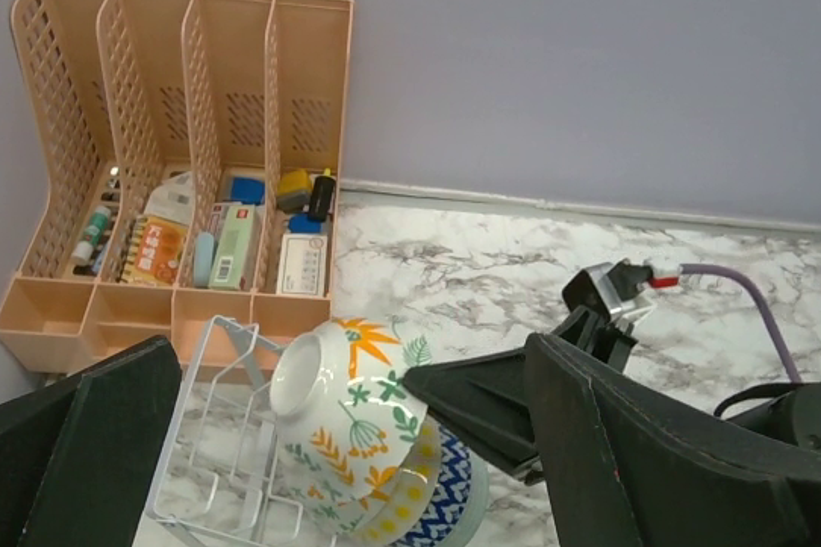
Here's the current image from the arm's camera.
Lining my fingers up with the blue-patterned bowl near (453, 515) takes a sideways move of 2.6 inches right.
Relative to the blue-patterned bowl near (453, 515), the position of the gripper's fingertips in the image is higher.
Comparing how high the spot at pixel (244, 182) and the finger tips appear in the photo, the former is higher.
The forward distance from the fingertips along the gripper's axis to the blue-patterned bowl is 2.7 inches.
